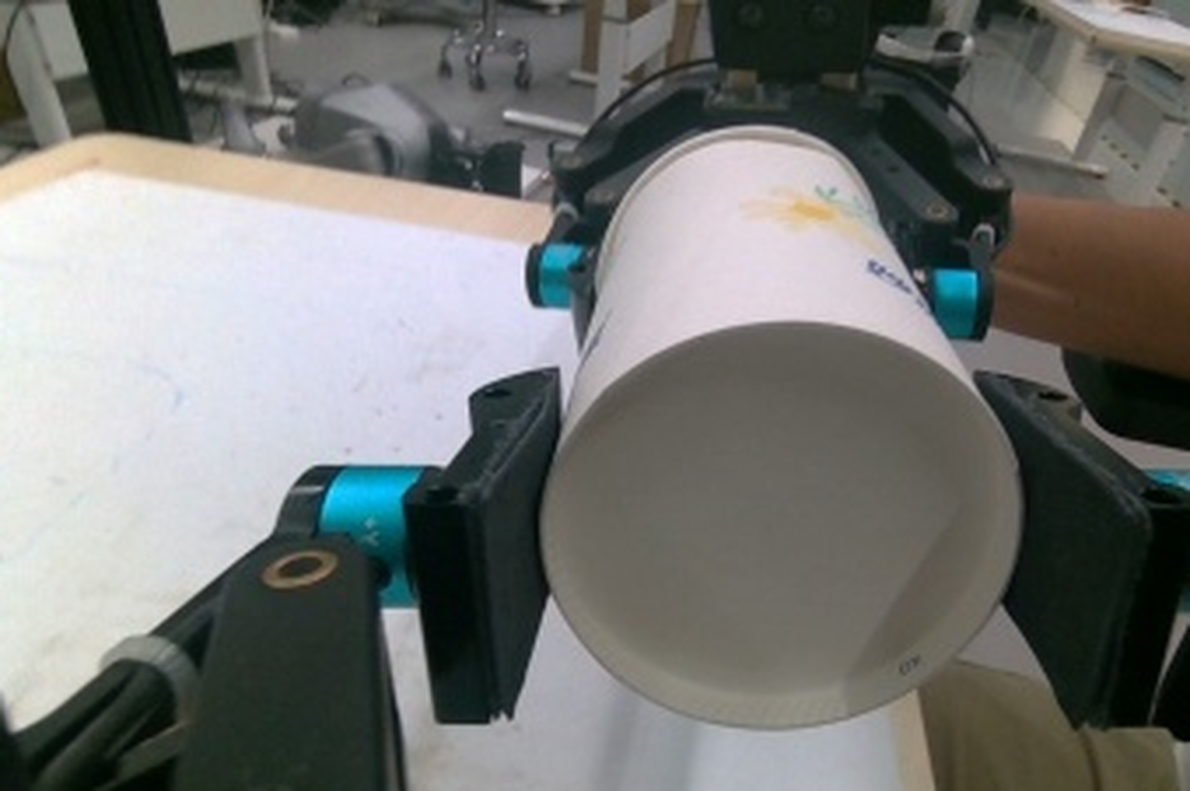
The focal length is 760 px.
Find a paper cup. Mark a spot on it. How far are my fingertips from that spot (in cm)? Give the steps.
Where the fingertips would meet: at (766, 461), depth ≈ 11.2 cm
Paper cup: at (782, 502), depth ≈ 8.4 cm
Ahead = object depth − fingertip depth = 8.4 − 11.2 = -2.8 cm
Right of the fingertips ≈ -0.1 cm
Down from the fingertips ≈ 0.3 cm
Distance = √(ahead² + right² + down²) = √((-2.8)² + (-0.1)² + 0.3²) = 2.8 cm
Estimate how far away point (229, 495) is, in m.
0.292
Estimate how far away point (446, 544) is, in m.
0.074
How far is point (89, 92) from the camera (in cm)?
205.1
